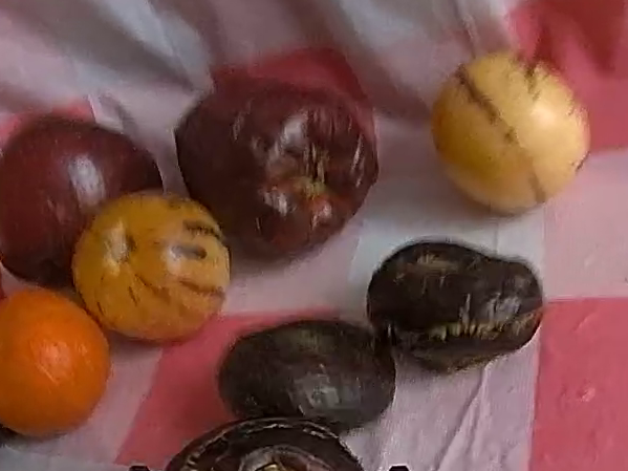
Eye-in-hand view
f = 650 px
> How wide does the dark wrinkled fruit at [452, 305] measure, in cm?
4.0 cm
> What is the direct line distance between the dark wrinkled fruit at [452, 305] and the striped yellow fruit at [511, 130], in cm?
5.8 cm
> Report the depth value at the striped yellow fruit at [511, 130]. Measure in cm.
15.8 cm
